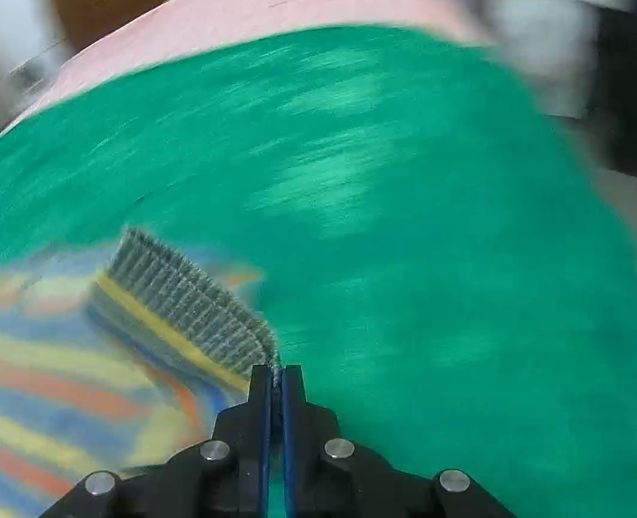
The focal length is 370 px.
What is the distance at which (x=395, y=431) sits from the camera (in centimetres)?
19.4

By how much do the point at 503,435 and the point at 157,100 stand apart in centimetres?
72.3

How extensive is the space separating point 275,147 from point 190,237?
15.1 cm

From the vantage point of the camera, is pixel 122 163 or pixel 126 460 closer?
pixel 126 460

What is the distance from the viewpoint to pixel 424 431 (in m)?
0.192

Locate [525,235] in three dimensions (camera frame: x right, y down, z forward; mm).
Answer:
(171, -21, 274)

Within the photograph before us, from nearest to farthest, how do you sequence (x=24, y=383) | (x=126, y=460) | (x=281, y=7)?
(x=126, y=460) → (x=24, y=383) → (x=281, y=7)

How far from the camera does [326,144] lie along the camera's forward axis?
1.298ft

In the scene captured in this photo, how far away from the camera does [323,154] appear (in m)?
0.382

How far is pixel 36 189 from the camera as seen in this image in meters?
0.483

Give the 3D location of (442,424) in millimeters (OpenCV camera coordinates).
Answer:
(74, 93, 193)

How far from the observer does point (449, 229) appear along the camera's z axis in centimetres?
28.6

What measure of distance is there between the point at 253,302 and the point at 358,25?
782mm

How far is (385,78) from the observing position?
50.5 centimetres

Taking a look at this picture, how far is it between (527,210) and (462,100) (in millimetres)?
222

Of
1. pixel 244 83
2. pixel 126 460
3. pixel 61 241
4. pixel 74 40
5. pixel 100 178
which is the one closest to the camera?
pixel 126 460

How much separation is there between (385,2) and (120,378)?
1086mm

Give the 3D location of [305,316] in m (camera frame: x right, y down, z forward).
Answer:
(-0.009, 0.039, 0.255)

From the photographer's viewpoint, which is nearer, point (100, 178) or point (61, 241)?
point (61, 241)

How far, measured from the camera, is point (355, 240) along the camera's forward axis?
294 millimetres

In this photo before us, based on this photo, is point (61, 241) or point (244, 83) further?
point (244, 83)

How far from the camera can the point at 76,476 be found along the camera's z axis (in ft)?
0.597

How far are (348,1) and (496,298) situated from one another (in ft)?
3.269
